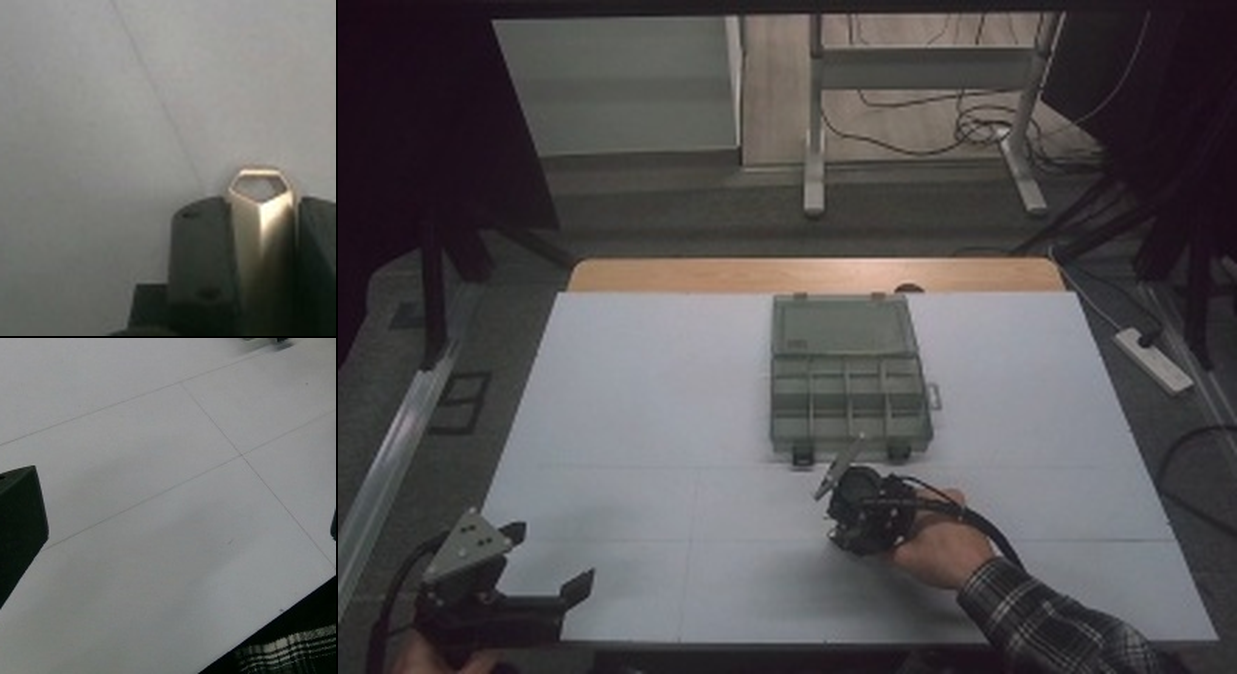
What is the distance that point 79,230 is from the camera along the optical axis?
0.11m

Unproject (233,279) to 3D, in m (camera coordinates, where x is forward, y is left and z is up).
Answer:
(0.076, -0.008, -0.014)

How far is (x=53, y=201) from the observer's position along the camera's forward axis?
115 millimetres

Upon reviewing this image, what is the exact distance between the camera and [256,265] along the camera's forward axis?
0.09 meters

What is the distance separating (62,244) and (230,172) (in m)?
0.03

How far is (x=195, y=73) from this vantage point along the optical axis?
0.12 metres

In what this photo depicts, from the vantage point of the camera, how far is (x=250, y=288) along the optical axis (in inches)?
3.57

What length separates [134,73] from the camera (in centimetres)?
11.7

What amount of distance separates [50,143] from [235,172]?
0.03 m

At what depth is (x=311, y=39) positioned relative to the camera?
11.5 centimetres

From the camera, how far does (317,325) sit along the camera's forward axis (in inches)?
3.12

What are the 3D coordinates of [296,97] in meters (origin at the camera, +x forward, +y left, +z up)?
(0.114, -0.023, 0.013)

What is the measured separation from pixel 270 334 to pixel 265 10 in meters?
0.06

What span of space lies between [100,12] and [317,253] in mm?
63

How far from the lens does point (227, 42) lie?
0.12 meters

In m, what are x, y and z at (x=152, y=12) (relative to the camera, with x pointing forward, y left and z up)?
(0.118, 0.003, 0.028)
